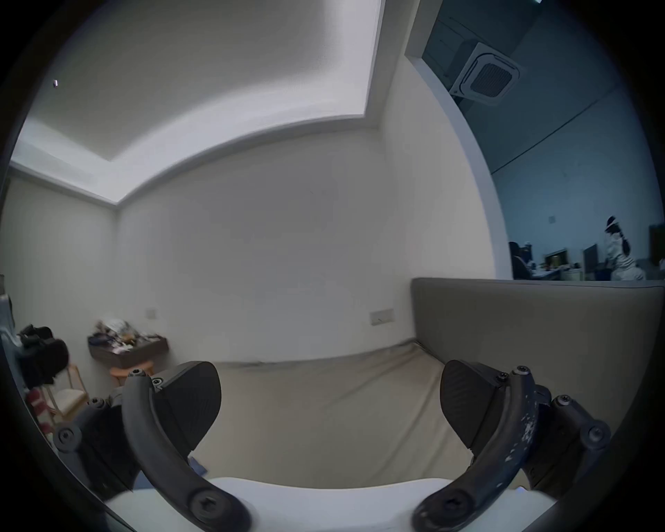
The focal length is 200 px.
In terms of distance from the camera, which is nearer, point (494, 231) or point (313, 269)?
point (494, 231)

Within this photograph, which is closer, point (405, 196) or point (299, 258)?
point (405, 196)

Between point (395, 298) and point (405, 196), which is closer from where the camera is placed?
point (405, 196)

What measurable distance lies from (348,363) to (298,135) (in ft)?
6.131

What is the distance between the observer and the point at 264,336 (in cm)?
137.3

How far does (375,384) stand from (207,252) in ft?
5.043

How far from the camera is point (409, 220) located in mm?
1232

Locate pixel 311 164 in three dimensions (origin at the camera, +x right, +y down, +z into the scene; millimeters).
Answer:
(-174, -837, 1471)

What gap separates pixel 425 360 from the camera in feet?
3.429

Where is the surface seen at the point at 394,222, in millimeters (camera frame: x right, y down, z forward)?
(479, -341, 1449)

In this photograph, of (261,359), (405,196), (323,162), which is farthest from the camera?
(323,162)

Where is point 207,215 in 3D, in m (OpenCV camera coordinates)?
(-1.071, -0.439, 1.423)

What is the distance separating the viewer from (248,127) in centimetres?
141.1

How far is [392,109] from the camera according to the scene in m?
1.006

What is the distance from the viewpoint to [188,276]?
54.44 inches

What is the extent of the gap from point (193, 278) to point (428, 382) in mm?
1817

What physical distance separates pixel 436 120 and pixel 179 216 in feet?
6.691

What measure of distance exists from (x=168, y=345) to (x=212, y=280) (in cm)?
87.8

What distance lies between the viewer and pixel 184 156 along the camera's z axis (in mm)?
1433

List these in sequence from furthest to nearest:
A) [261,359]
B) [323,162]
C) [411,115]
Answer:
[323,162]
[261,359]
[411,115]

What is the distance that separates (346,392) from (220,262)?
4.247ft

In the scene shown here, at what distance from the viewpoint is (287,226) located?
1.430 meters

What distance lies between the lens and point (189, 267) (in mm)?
1389
